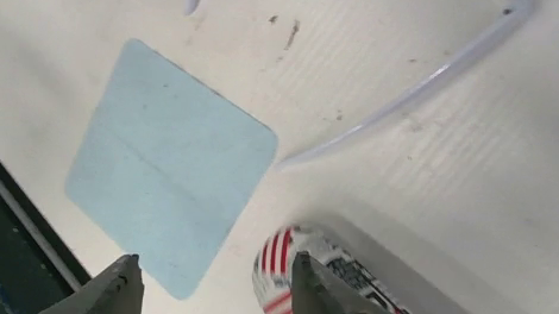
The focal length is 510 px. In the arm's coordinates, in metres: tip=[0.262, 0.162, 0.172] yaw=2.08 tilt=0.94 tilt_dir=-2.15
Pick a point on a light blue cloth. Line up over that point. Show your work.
Light blue cloth: pixel (175, 155)
Going straight down, the gripper lands at: (362, 218)
Offset right in the picture: about -0.127 m
Offset up in the picture: about 0.035 m
Picture right, in the arm's axes = (cos(yaw), sin(yaw)) = (cos(2.08), sin(2.08)) = (-0.487, 0.873)
Picture up, in the arm's axes = (-sin(yaw), cos(yaw)) = (-0.873, -0.487)
Move = offset right * picture right + offset up * picture up = -0.127 * (-0.487, 0.873) + 0.035 * (-0.873, -0.487) = (0.031, -0.128) m
Target = tip + move = (0.262, 0.162) + (0.031, -0.128) = (0.293, 0.034) m
Length of the move = sqrt(0.031^2 + (-0.128)^2) = 0.132 m
Lined up before the move (within 0.02 m)? 0.132 >= 0.02, so no
